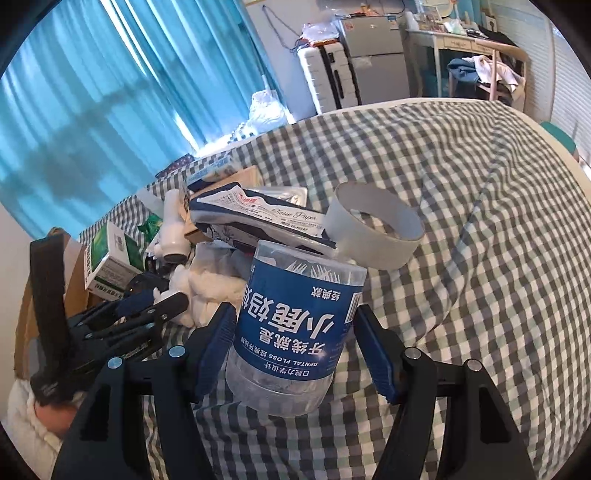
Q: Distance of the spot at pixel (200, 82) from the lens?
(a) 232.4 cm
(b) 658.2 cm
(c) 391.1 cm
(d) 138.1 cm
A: d
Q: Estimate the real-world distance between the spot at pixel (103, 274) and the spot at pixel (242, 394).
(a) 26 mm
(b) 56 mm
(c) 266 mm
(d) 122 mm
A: c
